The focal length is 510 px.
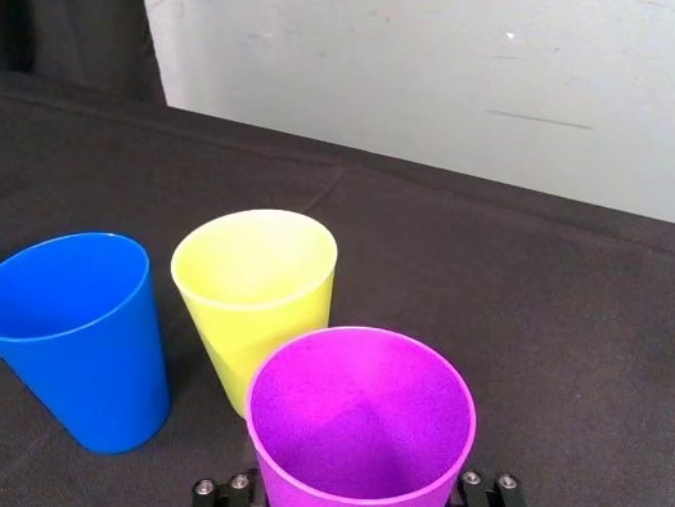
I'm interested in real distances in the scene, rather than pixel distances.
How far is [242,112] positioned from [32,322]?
2.394ft

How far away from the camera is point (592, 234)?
0.342 meters

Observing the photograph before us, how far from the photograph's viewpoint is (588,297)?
0.293 metres

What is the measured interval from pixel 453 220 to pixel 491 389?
0.484 feet

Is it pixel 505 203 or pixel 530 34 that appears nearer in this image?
pixel 505 203

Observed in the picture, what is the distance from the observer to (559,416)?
0.753 feet

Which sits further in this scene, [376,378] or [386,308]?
[386,308]

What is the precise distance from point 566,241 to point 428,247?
90 millimetres

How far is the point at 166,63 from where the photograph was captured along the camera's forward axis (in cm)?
92.2

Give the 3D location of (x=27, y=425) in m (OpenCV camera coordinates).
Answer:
(-0.145, 0.080, 0.226)

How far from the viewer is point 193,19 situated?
0.834 metres

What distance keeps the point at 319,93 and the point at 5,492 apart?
26.52 inches

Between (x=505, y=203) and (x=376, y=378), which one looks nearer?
(x=376, y=378)

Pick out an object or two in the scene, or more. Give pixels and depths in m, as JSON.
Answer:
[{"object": "purple cup", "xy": [358, 425], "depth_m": 0.170}, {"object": "yellow-green cup", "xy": [256, 285], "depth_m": 0.232}]

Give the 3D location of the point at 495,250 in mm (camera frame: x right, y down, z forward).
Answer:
(102, -2, 331)

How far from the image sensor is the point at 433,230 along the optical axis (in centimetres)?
35.1

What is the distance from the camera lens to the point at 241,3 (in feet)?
2.518

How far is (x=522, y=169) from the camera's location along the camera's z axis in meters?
0.659
